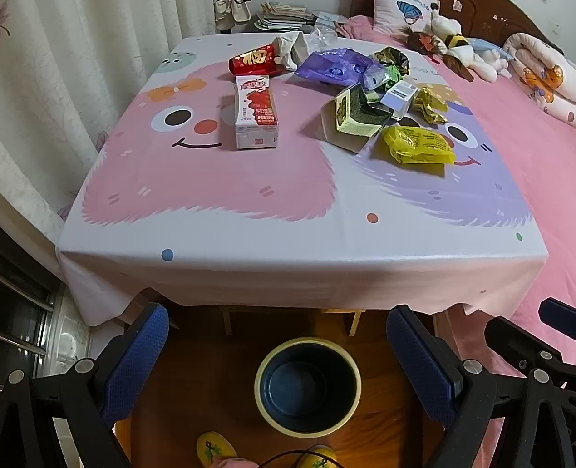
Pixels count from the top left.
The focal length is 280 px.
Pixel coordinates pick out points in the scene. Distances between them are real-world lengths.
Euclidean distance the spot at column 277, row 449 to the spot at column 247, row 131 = 33.2 inches
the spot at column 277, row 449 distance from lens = 26.0 inches
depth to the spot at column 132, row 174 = 12.2 inches
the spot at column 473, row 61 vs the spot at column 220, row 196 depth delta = 27.0 inches
